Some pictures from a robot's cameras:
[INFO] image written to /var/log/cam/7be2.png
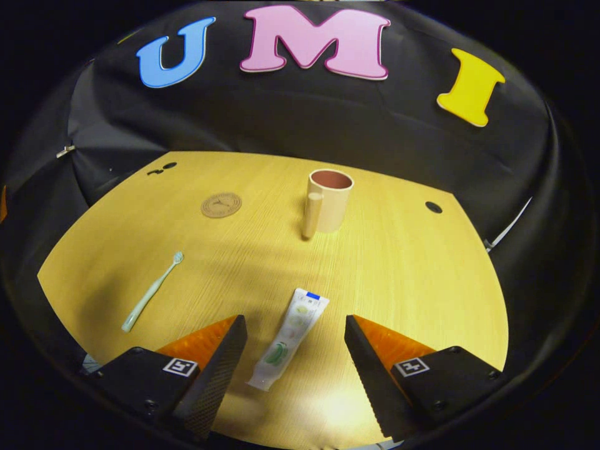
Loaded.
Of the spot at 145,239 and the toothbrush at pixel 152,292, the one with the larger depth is the spot at 145,239.
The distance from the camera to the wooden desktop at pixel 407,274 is 0.299 m.
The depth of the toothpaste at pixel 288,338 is 0.203 m.
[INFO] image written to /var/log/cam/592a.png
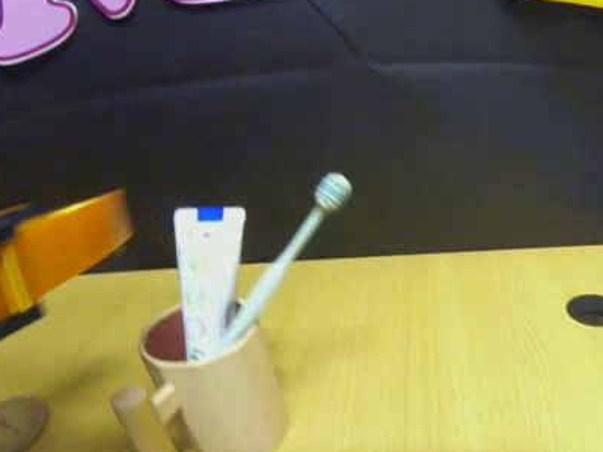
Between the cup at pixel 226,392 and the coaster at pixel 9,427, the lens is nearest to the cup.
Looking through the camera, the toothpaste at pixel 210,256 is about 0.295 m away.
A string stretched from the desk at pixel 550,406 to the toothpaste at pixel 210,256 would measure 0.256 m.
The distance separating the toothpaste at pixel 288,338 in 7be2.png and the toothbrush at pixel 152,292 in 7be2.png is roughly 0.217 m.
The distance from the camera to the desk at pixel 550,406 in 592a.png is 0.280 m.
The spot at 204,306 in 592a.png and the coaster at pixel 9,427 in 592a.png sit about 0.259 m from each other.
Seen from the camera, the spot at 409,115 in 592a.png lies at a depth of 0.447 m.
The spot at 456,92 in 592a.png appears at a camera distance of 0.425 m.
